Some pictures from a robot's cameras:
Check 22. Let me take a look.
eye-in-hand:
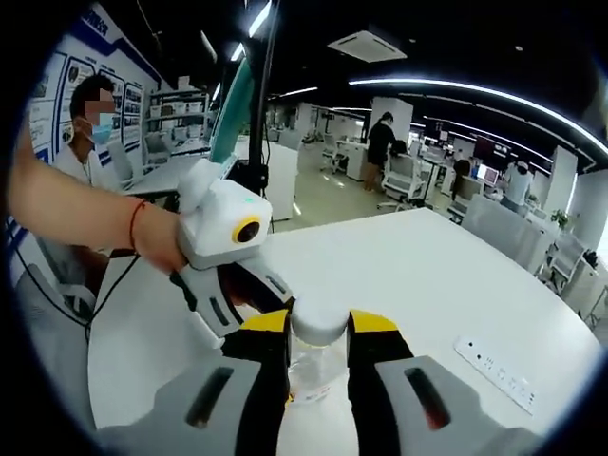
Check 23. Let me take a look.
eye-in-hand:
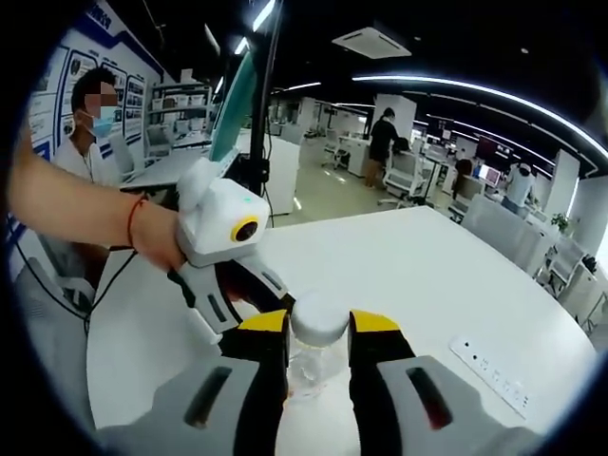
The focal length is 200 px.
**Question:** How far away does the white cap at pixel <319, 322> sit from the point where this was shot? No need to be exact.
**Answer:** 0.1m.

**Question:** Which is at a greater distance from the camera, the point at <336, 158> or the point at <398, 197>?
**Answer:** The point at <336, 158>.

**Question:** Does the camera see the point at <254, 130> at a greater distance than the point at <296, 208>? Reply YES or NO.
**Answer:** NO.

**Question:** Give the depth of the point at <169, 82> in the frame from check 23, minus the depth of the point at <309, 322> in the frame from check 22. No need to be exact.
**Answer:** 2.6m.

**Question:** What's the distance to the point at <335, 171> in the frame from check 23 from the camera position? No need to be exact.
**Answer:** 4.3m.

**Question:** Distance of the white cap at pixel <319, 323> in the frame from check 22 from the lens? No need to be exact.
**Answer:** 0.1m.

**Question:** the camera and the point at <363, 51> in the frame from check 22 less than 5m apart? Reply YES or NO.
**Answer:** YES.

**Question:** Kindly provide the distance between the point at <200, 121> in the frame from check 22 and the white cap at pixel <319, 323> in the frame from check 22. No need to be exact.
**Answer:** 4.8m.

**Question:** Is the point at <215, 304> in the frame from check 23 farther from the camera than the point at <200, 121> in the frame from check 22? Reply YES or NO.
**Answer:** NO.

